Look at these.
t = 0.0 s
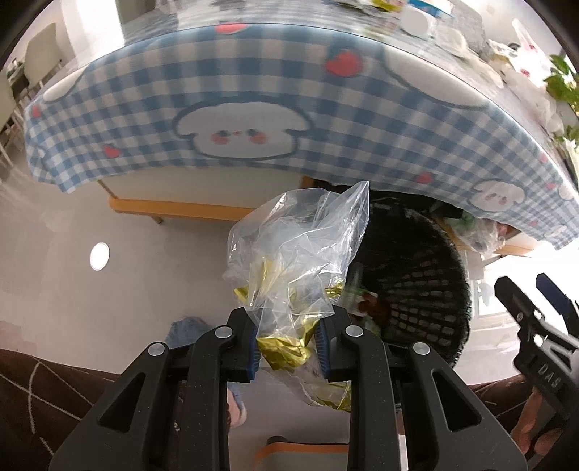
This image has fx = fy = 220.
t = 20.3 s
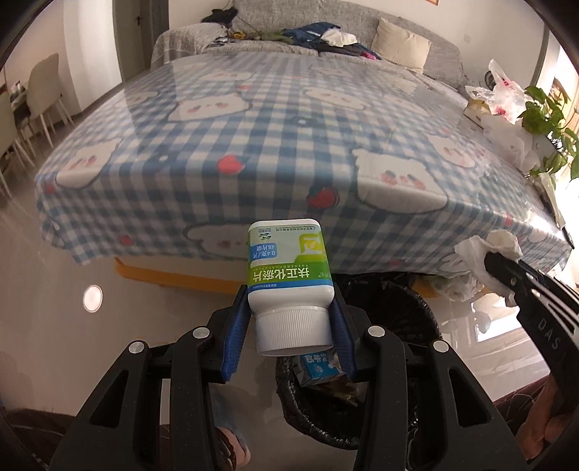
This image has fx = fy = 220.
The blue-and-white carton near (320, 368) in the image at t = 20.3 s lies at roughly 14.7 in from the camera.
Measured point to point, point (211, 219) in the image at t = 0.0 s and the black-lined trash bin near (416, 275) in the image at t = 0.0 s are 15.1 in apart.
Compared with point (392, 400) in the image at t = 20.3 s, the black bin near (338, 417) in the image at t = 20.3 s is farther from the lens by 10.6 in.
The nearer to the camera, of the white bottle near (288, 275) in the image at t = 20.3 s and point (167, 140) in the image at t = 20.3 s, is the white bottle near (288, 275) in the image at t = 20.3 s.
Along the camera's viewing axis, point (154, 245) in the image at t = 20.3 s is 9.9 in out.
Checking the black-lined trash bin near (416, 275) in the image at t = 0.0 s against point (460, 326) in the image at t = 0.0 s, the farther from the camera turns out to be the black-lined trash bin near (416, 275) in the image at t = 0.0 s.
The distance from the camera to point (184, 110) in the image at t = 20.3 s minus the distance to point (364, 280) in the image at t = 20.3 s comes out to -4.4 in.
